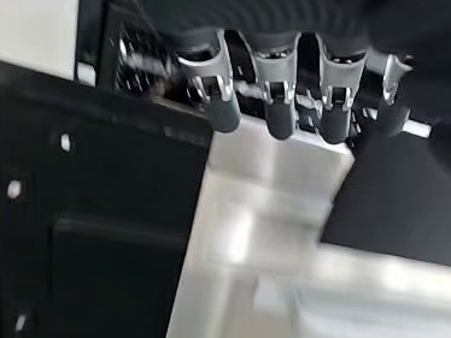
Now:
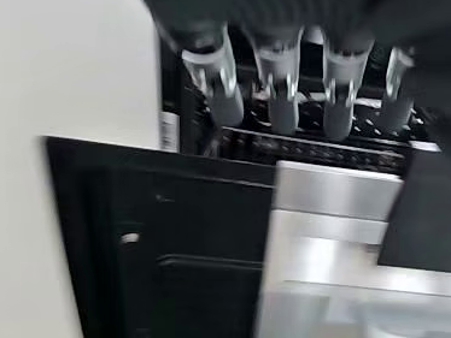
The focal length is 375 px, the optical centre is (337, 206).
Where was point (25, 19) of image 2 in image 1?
out of view
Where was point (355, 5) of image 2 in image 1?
on the gripper
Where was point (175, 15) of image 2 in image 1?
on the gripper
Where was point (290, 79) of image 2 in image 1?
on the gripper
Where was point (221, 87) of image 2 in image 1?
on the gripper
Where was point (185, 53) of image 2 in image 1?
on the gripper
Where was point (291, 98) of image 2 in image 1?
on the gripper
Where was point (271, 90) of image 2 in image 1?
on the gripper
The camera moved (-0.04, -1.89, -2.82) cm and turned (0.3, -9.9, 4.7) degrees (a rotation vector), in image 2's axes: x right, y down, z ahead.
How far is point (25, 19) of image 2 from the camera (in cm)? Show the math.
In image 1: out of view, so can't triangulate
Depth by eye ≈ 39.8 cm
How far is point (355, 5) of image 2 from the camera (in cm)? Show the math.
In image 1: it moves with the camera, so can't triangulate
Depth by eye ≈ 6.4 cm
